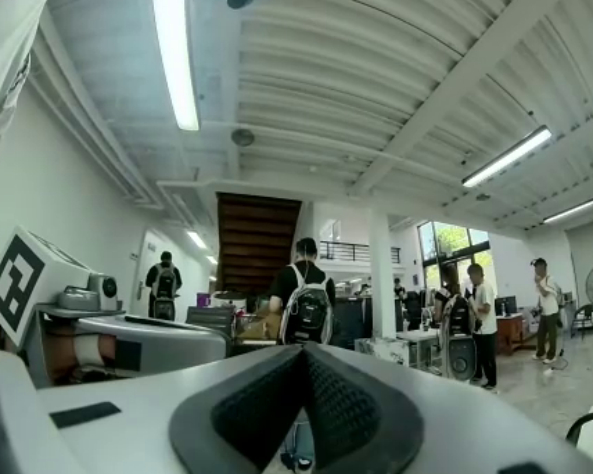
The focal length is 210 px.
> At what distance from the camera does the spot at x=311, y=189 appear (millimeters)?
about 2694 mm
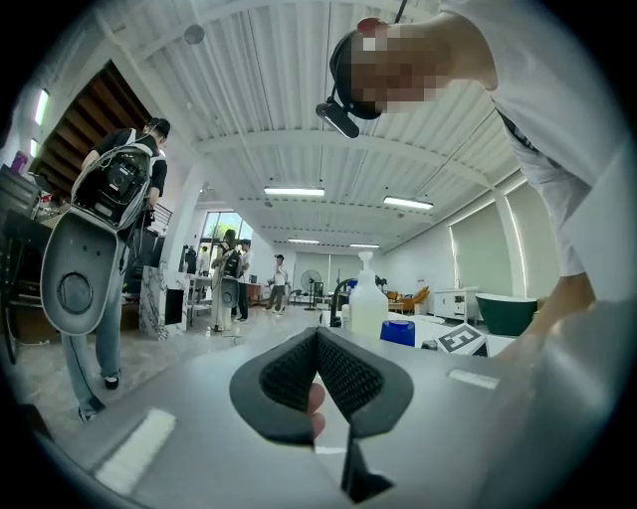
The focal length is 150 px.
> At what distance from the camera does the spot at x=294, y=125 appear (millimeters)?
about 1702 mm
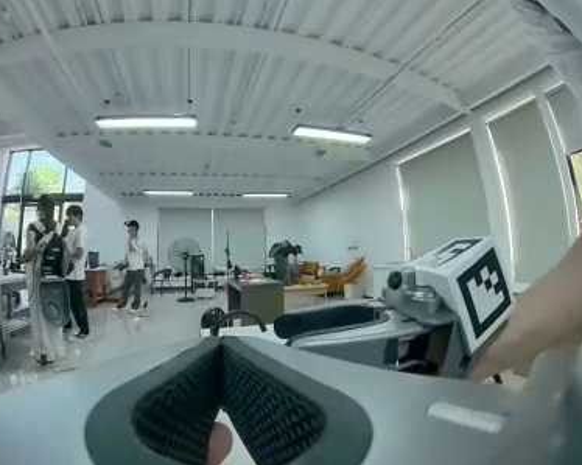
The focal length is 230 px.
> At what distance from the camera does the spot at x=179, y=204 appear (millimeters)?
about 4166 mm
